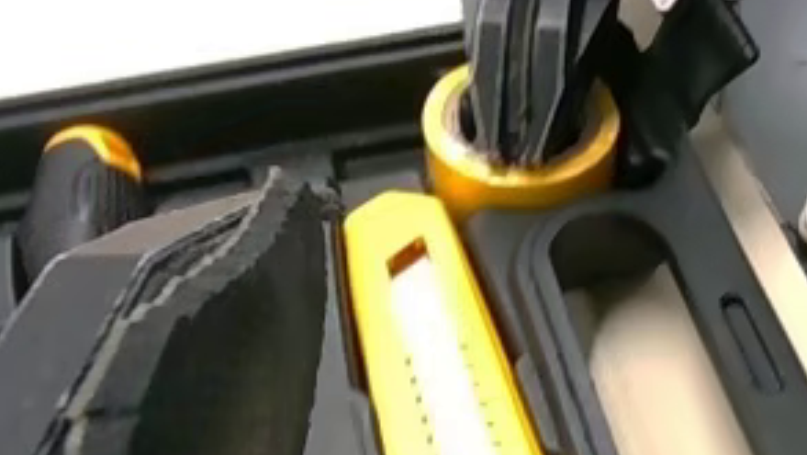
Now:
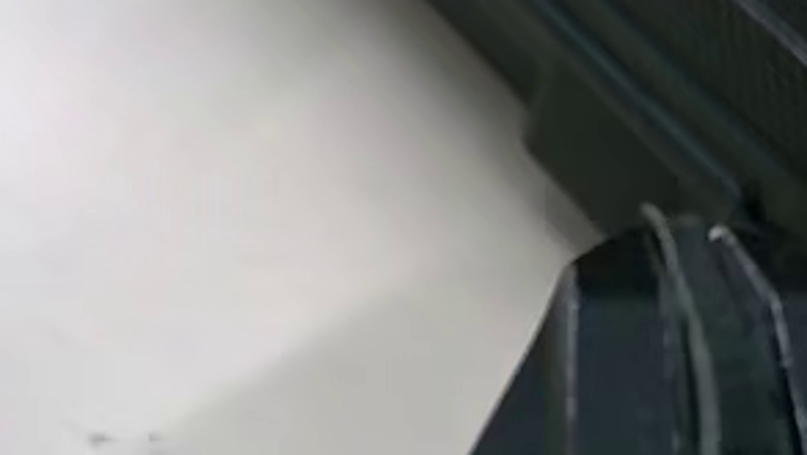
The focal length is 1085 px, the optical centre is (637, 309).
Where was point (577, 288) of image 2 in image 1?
on the gripper
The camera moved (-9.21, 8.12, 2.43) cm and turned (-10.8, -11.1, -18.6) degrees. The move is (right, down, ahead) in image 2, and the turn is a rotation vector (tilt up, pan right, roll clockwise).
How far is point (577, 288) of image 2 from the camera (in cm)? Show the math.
Match in image 1: it moves with the camera, so can't triangulate
Depth by eye ≈ 7.3 cm
